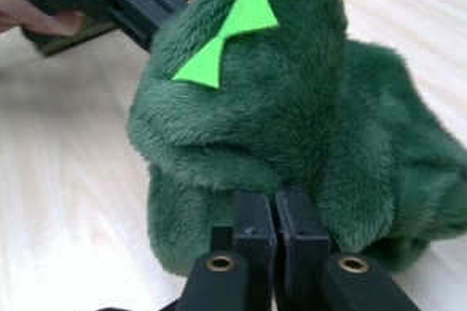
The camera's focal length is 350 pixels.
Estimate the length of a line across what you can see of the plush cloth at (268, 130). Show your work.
Actual size ≈ 10.1 cm
Opposite edges: (129, 134), (442, 127)
Size in pixels = √((442 − 129)² + (134 − 127)²) = 313 px
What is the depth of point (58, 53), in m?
0.311
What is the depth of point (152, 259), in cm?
17.7
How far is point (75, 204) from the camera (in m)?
0.206
